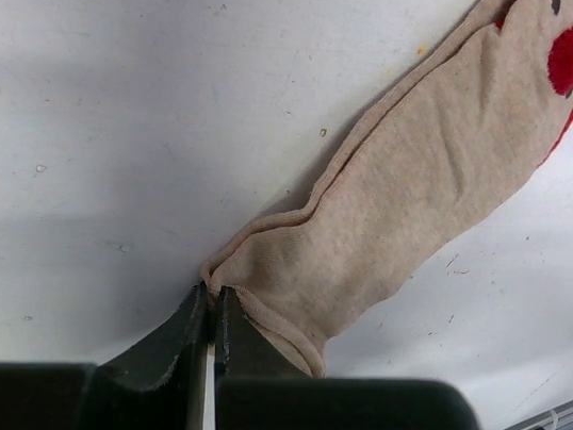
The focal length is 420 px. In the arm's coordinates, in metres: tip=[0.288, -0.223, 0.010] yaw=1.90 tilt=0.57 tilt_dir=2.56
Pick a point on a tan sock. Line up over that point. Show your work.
Tan sock: pixel (458, 136)
Spot straight below the gripper: (208, 287)
Error right in the picture ~ 0.089 m
Error up in the picture ~ 0.050 m
Picture right, in the arm's axes = (cos(yaw), sin(yaw)) = (cos(1.90), sin(1.90)) = (-0.323, 0.946)
Picture up, in the arm's axes = (-sin(yaw), cos(yaw)) = (-0.946, -0.323)
Move = error right * picture right + error up * picture up = 0.089 * (-0.323, 0.946) + 0.050 * (-0.946, -0.323) = (-0.076, 0.068) m
Goal = tip + move = (0.288, -0.223) + (-0.076, 0.068) = (0.212, -0.155) m
Length of the move = sqrt((-0.076)**2 + 0.068**2) = 0.102 m
Lined up before moving (within 0.02 m)? 0.102 >= 0.02, so no
